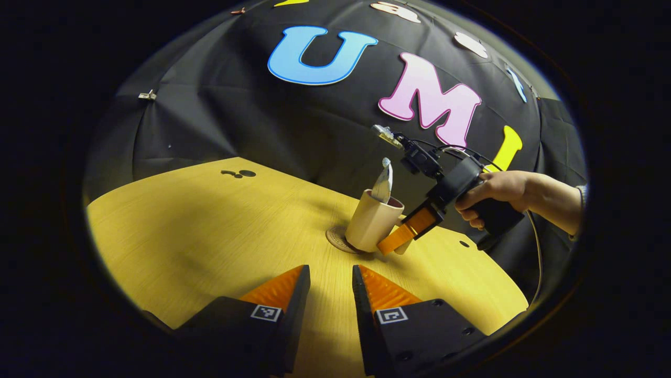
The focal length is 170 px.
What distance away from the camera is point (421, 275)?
25.6 centimetres

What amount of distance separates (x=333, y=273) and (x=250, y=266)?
11.3 cm

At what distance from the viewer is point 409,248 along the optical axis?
0.36 m

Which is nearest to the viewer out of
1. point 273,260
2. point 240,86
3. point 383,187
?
point 273,260

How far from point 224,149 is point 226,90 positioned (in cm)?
26.7

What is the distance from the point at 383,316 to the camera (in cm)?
6.2

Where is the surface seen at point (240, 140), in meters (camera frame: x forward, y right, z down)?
(0.530, -0.355, -0.217)

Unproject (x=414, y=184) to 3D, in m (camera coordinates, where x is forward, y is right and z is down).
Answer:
(0.547, 0.281, -0.030)

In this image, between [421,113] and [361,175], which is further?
[361,175]

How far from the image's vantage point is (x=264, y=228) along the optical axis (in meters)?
0.26

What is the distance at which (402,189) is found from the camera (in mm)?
566

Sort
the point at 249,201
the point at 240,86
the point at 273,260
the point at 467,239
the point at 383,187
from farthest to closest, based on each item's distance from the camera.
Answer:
1. the point at 467,239
2. the point at 240,86
3. the point at 249,201
4. the point at 383,187
5. the point at 273,260

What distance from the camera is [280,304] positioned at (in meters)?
0.08

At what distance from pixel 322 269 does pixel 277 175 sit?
43.0 centimetres

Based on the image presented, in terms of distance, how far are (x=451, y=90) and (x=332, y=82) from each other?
16.03 inches

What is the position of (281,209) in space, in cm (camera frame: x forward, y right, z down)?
(34.4, -11.6, 4.3)

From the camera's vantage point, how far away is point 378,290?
3.90 inches

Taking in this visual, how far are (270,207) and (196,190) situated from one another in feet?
0.57

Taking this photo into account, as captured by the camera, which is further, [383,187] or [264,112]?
[264,112]

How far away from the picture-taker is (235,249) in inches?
7.28

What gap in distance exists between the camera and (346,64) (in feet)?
1.20

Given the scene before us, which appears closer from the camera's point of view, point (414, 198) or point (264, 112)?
point (264, 112)

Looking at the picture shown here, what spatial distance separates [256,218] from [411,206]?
1.772 ft
